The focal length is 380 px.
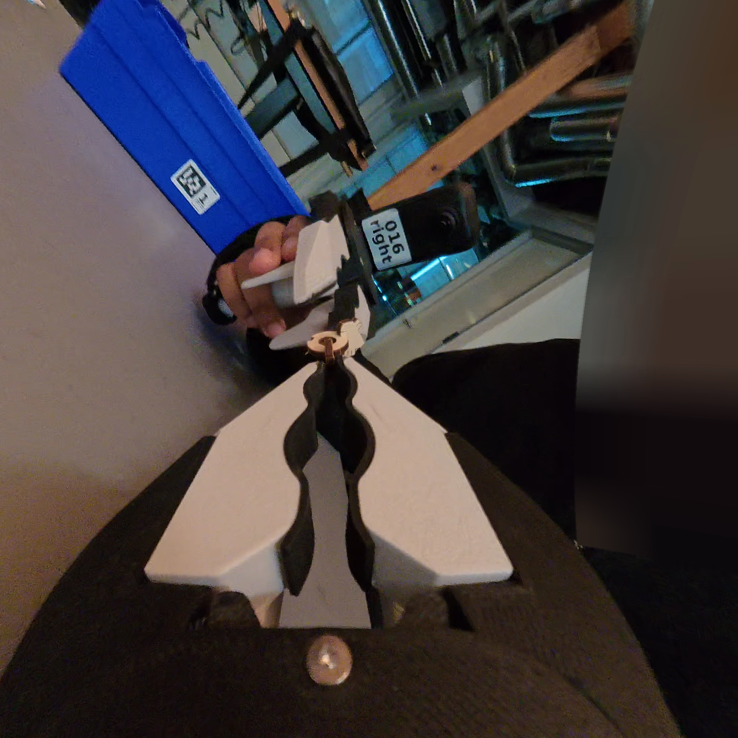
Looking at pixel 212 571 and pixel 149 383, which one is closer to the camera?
pixel 212 571

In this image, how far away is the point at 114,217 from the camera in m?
0.272

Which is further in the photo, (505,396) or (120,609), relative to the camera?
(505,396)

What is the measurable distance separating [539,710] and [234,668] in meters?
0.038

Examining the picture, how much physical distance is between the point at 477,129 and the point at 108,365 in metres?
3.097

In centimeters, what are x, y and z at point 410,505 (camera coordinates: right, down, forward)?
(0.8, 2.8, 7.6)

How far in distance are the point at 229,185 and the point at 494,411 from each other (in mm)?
349

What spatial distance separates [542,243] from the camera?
3.982 meters

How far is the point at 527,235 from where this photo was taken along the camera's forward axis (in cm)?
412.6

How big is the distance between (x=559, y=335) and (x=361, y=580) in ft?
11.139

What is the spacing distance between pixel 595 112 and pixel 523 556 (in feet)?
10.943

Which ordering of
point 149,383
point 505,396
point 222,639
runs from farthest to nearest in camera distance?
1. point 505,396
2. point 149,383
3. point 222,639

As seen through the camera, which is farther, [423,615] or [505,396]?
[505,396]

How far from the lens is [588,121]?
2.713 meters

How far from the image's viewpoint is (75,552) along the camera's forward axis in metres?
0.115

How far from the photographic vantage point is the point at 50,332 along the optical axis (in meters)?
0.160

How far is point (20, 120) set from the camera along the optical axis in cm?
23.7

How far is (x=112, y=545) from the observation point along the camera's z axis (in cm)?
6.2

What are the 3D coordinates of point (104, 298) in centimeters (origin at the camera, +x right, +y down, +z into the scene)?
(-15.1, -3.9, 20.7)

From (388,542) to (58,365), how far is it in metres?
0.165

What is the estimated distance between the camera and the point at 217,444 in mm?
88

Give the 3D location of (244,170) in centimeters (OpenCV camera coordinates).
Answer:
(-12.7, -19.5, 38.8)

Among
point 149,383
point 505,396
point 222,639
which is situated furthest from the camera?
point 505,396
